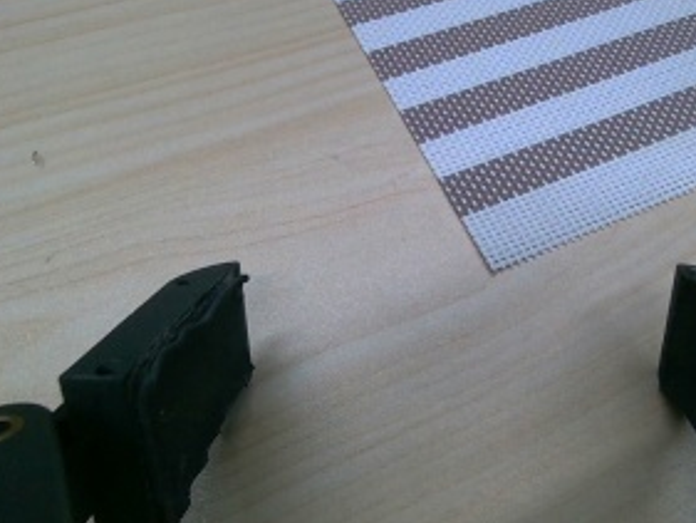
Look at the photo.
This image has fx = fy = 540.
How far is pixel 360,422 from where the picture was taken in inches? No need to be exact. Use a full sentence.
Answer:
The range from the camera to pixel 360,422 is 4 inches.
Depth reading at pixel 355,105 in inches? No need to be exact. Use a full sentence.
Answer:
The camera sees pixel 355,105 at a depth of 5 inches.
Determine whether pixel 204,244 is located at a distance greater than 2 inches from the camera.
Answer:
yes
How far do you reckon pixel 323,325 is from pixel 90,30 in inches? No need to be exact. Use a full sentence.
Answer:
Pixel 90,30 lies at a distance from pixel 323,325 of about 4 inches.
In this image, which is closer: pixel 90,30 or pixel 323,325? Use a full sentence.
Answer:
Depth-wise, of pixel 90,30 and pixel 323,325, the nearer is pixel 323,325.
